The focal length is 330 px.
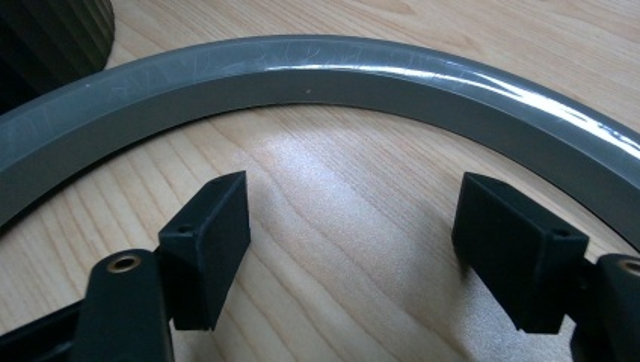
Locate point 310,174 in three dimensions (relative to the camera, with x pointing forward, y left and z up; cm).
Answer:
(11.8, 0.3, 0.3)

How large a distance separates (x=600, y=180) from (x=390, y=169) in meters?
0.065

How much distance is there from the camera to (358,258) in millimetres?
103

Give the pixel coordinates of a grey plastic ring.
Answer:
(317, 77)

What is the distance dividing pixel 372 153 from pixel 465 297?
5.7 centimetres

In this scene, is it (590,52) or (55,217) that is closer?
(55,217)

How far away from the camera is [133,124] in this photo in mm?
116

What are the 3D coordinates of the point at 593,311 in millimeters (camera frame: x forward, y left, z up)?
(60, -50, -24)

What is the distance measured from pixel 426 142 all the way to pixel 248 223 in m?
0.072

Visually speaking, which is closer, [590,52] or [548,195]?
[548,195]

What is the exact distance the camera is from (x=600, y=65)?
0.143 m

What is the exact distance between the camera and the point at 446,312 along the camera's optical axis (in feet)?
0.311

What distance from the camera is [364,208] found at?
11.1 cm

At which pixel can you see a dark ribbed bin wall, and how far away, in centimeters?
(53, 36), 11.8 centimeters

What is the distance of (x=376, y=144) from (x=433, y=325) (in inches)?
2.52

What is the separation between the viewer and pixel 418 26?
6.18 inches

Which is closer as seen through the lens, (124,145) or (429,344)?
(429,344)

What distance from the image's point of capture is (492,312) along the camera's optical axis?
0.310ft

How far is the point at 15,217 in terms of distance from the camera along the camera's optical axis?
0.364 ft
